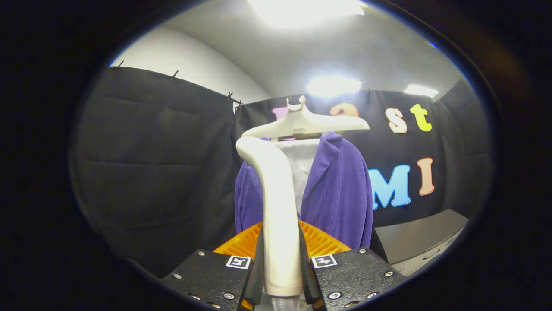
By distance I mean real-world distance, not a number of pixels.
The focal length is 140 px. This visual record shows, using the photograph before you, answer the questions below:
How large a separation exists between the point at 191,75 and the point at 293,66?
1.872 meters

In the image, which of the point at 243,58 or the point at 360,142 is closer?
the point at 360,142

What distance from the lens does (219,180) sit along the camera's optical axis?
2.839ft

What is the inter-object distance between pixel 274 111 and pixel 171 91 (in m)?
0.782

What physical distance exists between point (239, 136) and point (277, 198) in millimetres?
984

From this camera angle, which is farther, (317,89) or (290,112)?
(317,89)

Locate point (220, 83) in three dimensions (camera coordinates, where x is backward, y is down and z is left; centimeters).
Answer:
(-151.1, -119.7, 81.1)

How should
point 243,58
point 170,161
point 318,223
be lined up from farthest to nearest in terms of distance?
point 243,58 > point 170,161 > point 318,223

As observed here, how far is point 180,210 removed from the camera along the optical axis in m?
0.589

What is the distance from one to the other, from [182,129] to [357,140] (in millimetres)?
1105

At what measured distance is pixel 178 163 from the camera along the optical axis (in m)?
0.635

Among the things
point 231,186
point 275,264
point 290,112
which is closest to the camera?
point 275,264

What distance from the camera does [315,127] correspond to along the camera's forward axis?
1.142ft

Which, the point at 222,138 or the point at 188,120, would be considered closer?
the point at 188,120

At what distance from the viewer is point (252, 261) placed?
0.209 ft

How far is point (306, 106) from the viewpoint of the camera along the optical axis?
3.157 ft

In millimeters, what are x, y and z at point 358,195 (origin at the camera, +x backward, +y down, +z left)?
(-277, 90, -175)

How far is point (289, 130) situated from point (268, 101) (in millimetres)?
824

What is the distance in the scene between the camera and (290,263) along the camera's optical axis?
76 mm

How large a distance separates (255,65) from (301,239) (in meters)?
2.905

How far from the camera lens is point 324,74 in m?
2.237

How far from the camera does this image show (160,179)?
1.684 feet

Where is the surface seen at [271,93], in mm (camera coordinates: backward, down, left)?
(-3105, -1913, 239)
